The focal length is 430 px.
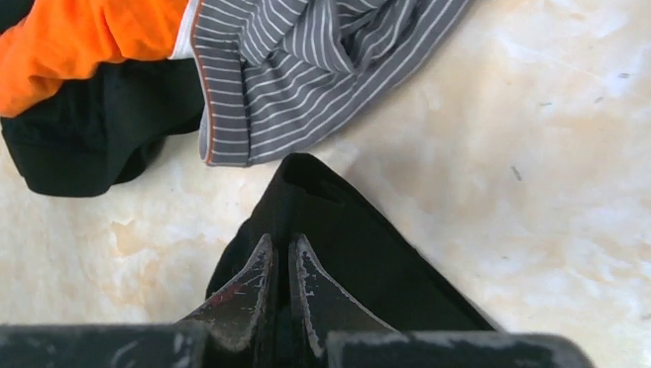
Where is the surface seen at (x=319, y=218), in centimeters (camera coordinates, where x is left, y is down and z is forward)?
(0.3, 1.3, 16.7)

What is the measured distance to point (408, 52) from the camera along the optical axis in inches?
8.23

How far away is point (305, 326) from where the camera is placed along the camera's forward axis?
0.246 ft

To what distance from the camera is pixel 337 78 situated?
222 mm

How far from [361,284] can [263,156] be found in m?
0.09

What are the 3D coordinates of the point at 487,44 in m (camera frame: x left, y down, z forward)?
(-0.075, -0.066, 0.205)

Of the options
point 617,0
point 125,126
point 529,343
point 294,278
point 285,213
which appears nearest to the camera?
point 529,343

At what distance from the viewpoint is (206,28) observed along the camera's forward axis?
22.1 cm

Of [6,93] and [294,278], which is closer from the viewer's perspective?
[294,278]

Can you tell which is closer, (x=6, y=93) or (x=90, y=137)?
(x=6, y=93)

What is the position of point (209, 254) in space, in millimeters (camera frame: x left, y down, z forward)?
(80, 49, 290)

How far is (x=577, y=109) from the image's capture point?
0.19 metres

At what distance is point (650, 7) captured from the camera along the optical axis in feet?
0.58

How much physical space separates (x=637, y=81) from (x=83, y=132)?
336 millimetres

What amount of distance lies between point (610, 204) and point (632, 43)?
6.6 cm

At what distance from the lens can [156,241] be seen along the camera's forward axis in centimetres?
31.4

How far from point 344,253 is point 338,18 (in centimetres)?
11.5

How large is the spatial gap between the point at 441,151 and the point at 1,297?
1.540 ft

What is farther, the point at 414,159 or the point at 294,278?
the point at 414,159

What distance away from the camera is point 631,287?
18.5 centimetres

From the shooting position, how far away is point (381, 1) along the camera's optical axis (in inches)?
7.76

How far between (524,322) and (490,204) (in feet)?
0.19

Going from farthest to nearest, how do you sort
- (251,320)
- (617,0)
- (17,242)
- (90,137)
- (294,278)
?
(17,242) → (90,137) → (617,0) → (294,278) → (251,320)
